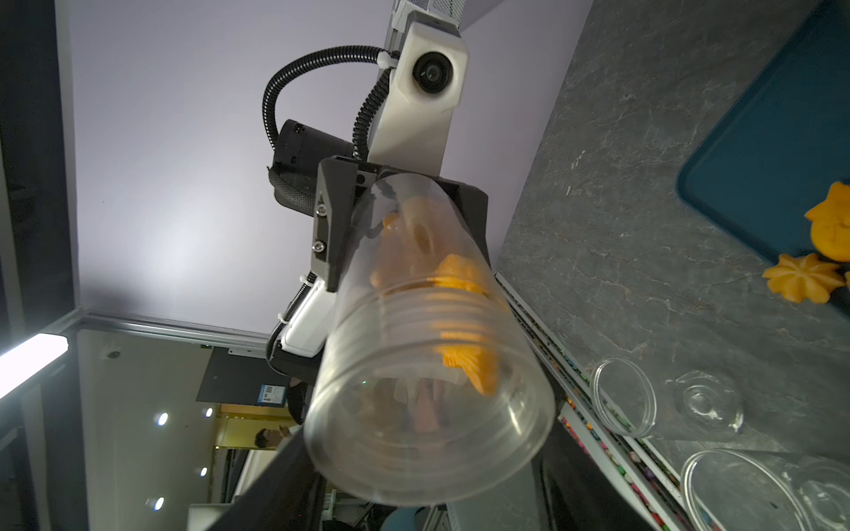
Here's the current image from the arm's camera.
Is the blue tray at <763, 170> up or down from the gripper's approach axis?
Up.
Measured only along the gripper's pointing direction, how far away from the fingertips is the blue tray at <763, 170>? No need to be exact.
25 centimeters.
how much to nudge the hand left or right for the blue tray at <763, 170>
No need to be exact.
Right: 34 centimeters.
